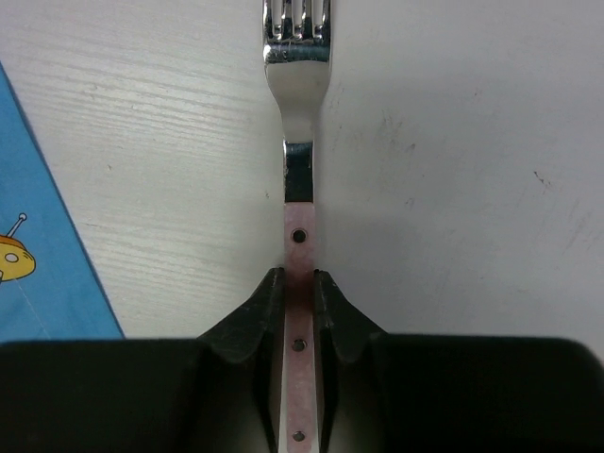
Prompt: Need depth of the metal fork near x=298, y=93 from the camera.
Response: About 131 mm

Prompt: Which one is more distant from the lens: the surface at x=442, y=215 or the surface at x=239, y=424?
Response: The surface at x=442, y=215

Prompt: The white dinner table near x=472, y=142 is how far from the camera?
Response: About 145 mm

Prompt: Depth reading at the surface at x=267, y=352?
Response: About 77 mm

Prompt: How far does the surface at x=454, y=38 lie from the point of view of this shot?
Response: About 136 mm

